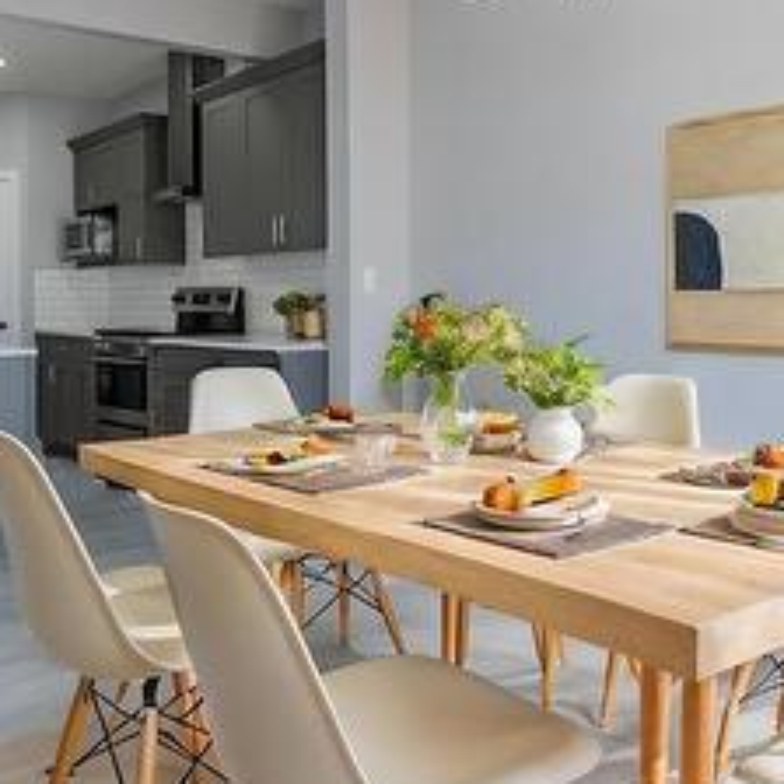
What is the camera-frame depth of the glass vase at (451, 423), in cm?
209.4
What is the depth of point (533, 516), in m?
1.472
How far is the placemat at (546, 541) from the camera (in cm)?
142.2
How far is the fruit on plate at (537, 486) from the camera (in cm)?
152.8
